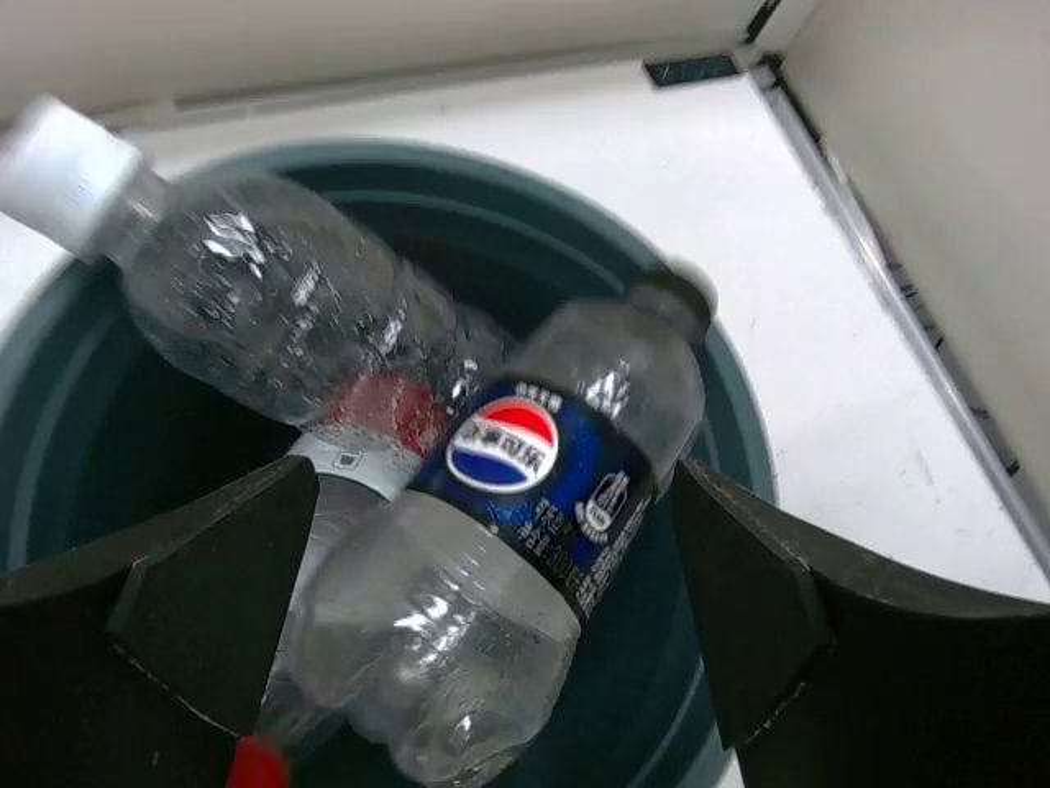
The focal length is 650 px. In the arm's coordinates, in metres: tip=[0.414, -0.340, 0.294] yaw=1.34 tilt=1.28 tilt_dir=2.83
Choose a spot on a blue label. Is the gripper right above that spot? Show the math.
Blue label: at (537, 467)
Spot straight below the gripper: (472, 491)
Error right in the image ≈ 0.016 m
Error up in the image ≈ 0.007 m
Image right, in the arm's axes = (cos(yaw), sin(yaw)) = (cos(1.34), sin(1.34)) = (0.229, 0.973)
Image up, in the arm's axes = (-sin(yaw), cos(yaw)) = (-0.973, 0.229)
Move = error right * image right + error up * image up = 0.016 * (0.229, 0.973) + 0.007 * (-0.973, 0.229) = (-0.003, 0.017) m
Goal = tip + move = (0.414, -0.340) + (-0.003, 0.017) = (0.411, -0.323) m
Distance to move = sqrt((-0.003)^2 + 0.017^2) = 0.017 m
Lined up (within 0.02 m)? 0.017 < 0.02, so yes
